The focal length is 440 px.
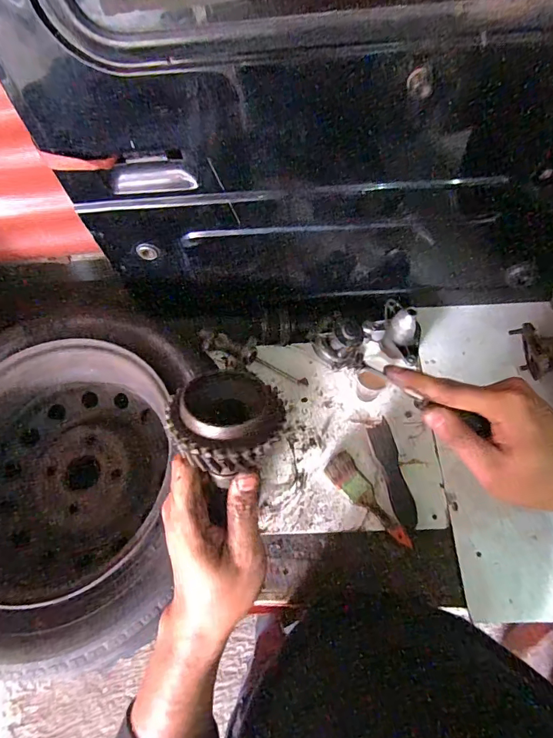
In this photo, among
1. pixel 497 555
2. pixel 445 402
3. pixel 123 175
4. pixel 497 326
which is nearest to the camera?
pixel 445 402

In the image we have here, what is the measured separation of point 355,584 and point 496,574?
21.9 cm

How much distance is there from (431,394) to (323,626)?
535 mm

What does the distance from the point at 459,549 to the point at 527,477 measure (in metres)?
0.475

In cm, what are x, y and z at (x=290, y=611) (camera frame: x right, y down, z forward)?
(2.2, 38.3, 69.4)

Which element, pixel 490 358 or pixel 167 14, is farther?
pixel 490 358

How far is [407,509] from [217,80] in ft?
2.246

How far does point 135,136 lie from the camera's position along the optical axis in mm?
548

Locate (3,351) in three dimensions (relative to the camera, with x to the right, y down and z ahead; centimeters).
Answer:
(-45.6, -2.9, 73.3)

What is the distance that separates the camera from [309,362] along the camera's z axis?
0.845m

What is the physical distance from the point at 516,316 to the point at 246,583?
0.742m

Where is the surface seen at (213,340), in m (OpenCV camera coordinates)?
(-0.119, -0.054, 0.824)

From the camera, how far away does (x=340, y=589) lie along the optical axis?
2.307ft

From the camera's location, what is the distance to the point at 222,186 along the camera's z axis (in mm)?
625

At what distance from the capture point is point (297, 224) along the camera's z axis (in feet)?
2.314

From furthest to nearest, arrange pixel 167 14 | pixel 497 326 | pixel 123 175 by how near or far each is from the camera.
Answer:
pixel 497 326 → pixel 123 175 → pixel 167 14

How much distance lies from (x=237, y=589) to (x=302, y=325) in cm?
60.5

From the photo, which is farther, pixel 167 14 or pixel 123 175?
pixel 123 175

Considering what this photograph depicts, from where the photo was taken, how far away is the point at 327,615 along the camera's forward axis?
2.267 ft

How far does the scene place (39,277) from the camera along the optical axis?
0.882 m

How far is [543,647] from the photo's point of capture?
1.009 meters

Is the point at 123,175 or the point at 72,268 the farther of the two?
the point at 72,268

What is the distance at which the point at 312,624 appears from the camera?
687 millimetres
